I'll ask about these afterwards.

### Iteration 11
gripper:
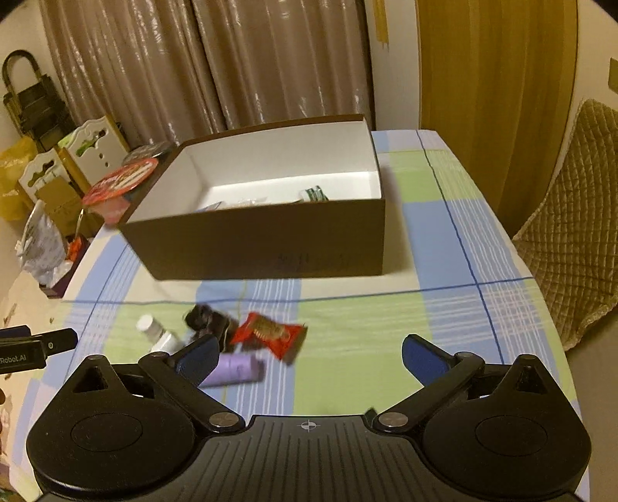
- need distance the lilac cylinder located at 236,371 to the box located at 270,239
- 14.6 cm
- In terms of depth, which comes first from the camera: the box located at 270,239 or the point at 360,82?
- The box located at 270,239

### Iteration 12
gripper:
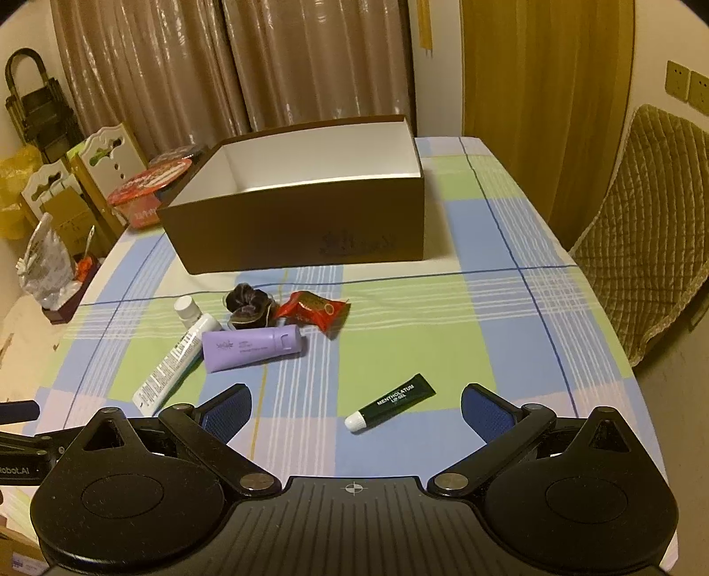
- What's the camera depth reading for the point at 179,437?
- 7.2 cm

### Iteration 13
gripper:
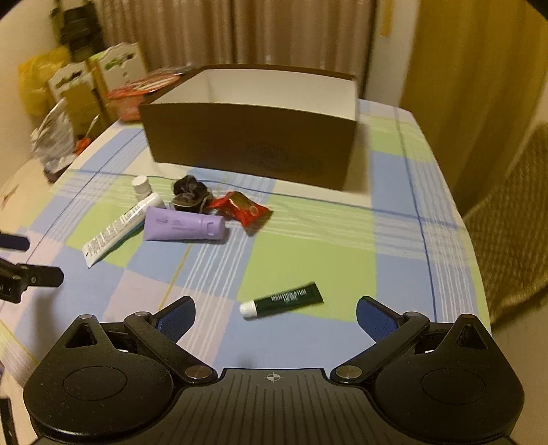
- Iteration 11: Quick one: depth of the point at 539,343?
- 24.1 cm

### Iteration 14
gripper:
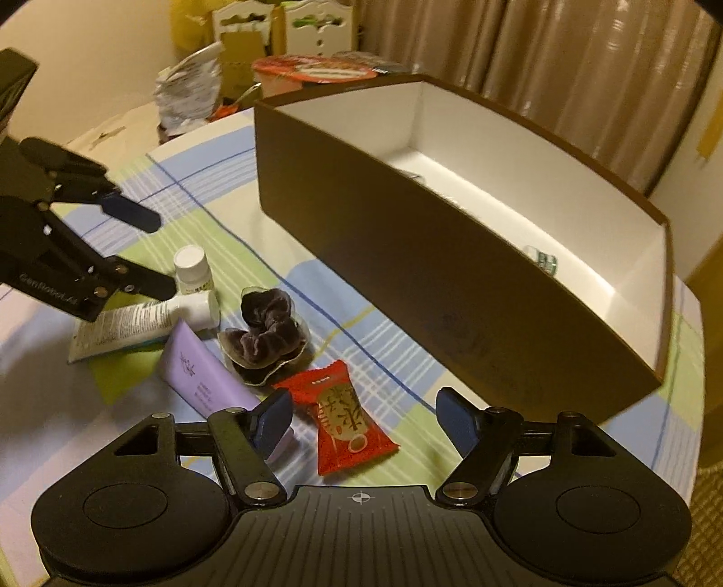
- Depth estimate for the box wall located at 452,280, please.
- 18.7 cm
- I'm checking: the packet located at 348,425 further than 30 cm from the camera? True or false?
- False
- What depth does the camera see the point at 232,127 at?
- 43.1 cm
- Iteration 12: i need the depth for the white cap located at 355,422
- 26.3 cm
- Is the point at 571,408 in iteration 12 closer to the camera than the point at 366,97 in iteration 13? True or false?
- True

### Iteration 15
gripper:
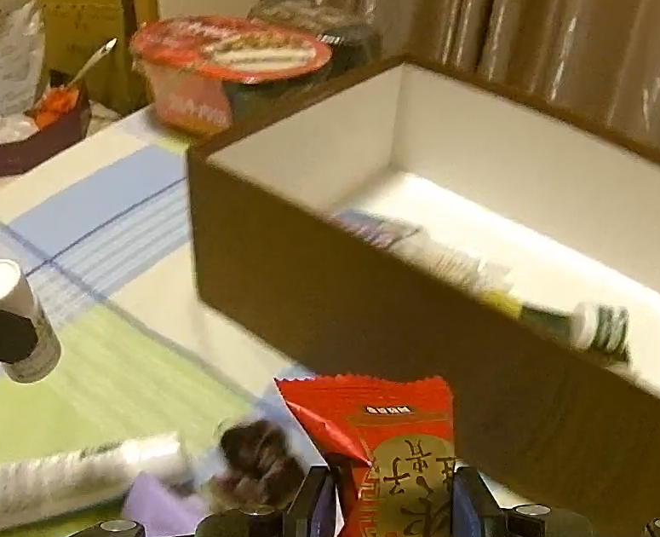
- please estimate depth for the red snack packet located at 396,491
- 11.6 cm
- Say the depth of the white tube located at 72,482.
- 29.6 cm
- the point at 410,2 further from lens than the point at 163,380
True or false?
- True
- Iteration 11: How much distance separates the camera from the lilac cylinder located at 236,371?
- 26.8 cm
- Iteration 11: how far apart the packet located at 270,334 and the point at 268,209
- 12.7 cm
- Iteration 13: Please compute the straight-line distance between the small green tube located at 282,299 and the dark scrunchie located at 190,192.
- 19.0 cm
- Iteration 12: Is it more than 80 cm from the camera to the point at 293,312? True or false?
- False
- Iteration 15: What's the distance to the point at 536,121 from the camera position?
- 46.9 cm
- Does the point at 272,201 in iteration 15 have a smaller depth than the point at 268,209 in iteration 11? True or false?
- False
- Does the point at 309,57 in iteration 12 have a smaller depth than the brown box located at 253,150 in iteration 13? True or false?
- False
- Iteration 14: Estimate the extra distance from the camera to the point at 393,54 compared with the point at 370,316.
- 99.6 cm
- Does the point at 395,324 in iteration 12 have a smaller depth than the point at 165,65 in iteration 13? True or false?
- True
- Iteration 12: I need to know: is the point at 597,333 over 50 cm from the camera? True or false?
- False
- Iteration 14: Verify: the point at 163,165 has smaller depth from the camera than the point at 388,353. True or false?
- False
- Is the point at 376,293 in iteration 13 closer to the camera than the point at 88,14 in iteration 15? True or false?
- True
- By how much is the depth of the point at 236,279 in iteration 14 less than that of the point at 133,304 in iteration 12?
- 16.3 cm
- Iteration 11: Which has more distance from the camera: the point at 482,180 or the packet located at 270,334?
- The point at 482,180
